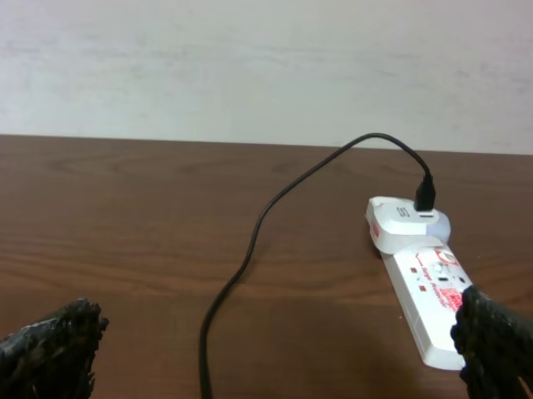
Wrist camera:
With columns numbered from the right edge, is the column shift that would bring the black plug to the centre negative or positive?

Positive

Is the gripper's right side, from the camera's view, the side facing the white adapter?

Yes

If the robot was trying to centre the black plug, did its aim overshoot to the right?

No

